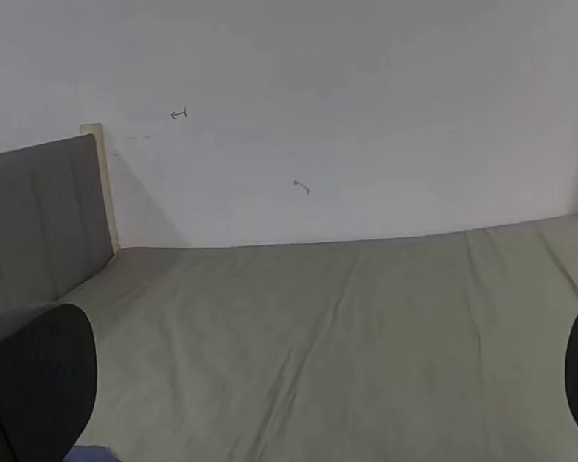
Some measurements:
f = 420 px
(1) The spot at 373,416 closer than 700 millimetres to the lens?
Solution: yes
(2) How far back from the lens is the spot at 267,159?
Solution: 1137 millimetres
(3) How far is the spot at 149,54 located from the spot at 202,363?
Solution: 843 millimetres
